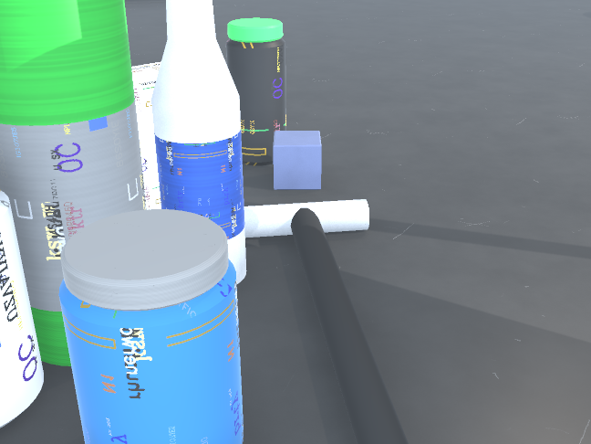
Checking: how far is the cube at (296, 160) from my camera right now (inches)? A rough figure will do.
27
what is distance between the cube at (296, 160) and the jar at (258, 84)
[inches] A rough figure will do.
4
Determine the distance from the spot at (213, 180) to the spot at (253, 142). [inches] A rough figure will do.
10
